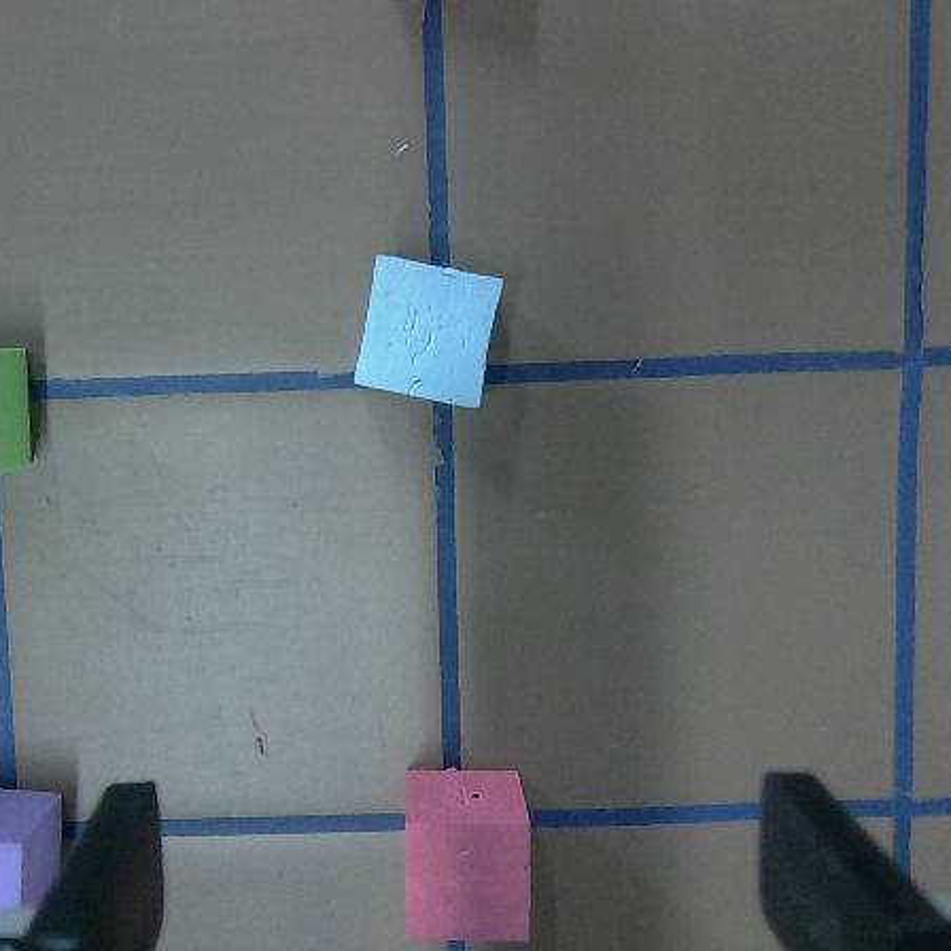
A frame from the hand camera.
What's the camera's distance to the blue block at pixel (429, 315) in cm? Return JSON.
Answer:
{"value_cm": 45.9}
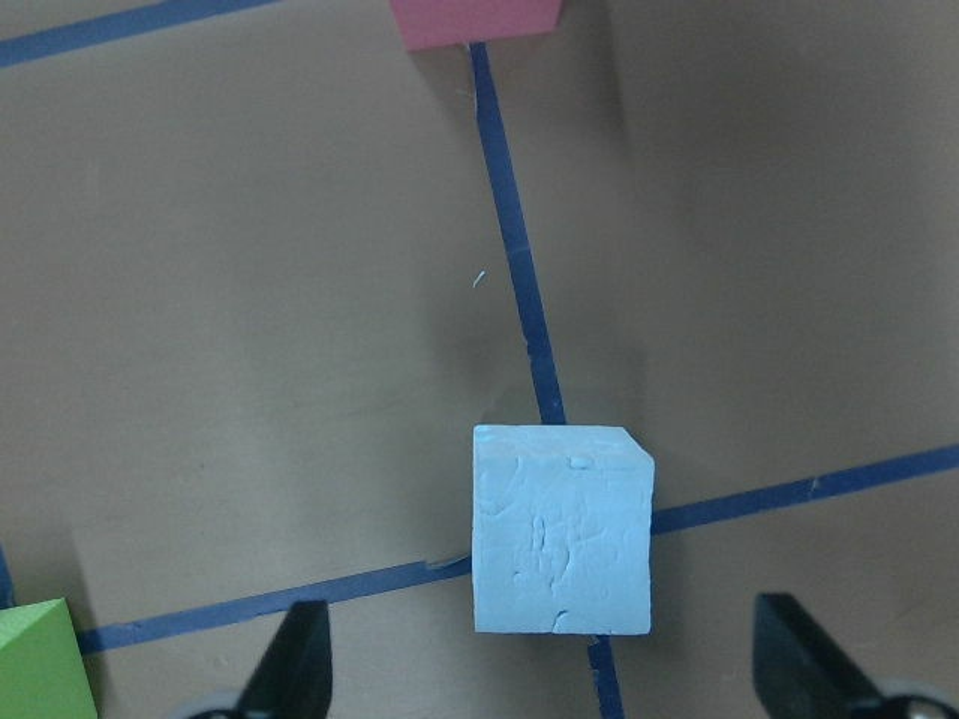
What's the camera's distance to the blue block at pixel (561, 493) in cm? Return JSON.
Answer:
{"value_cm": 22.5}
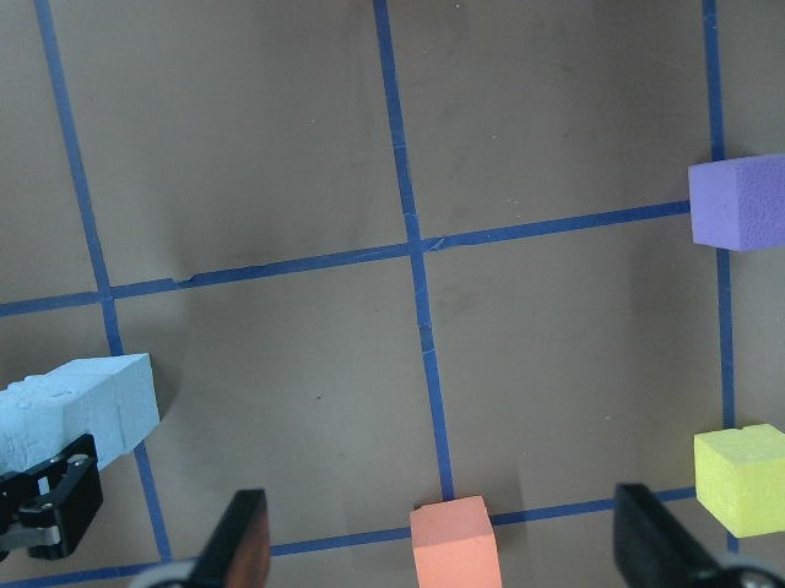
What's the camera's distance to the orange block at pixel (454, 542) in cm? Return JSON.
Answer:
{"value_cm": 41.7}
